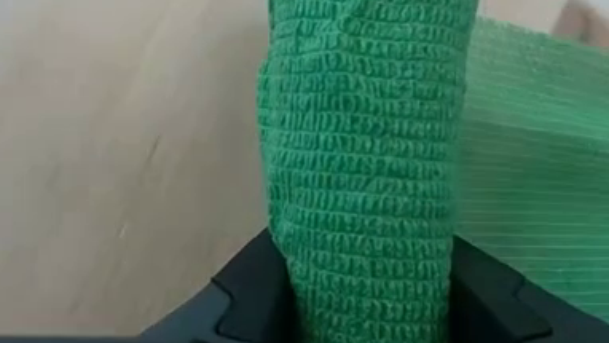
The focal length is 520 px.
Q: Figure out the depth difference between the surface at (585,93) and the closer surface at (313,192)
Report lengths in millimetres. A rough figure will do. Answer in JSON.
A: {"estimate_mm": 57}
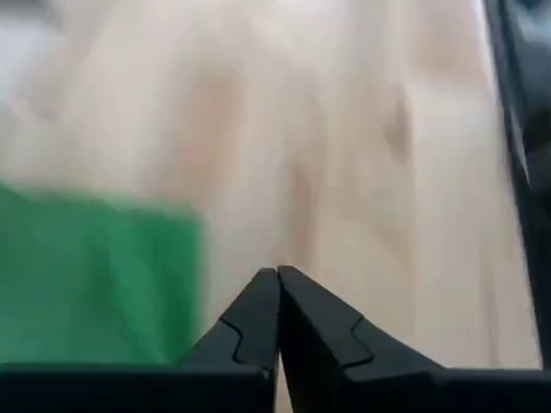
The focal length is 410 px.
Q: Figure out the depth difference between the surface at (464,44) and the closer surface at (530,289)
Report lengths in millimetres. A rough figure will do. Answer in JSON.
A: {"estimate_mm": 67}
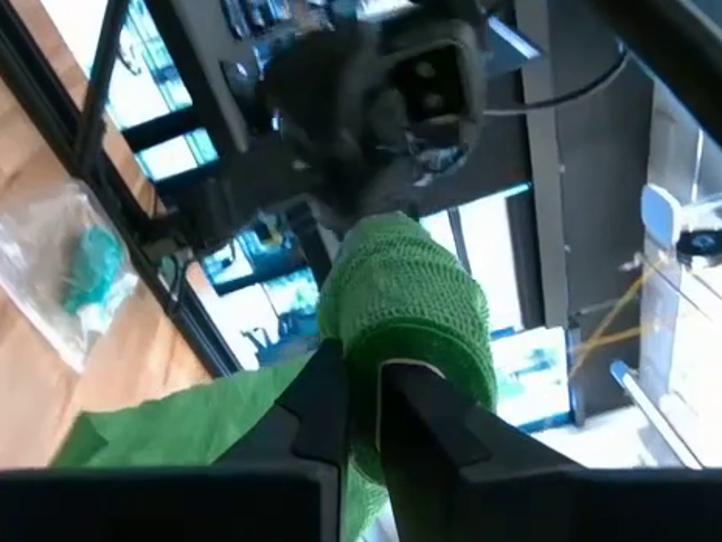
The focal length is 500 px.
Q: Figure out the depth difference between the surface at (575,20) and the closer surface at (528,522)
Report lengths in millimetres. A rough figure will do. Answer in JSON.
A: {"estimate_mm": 3156}
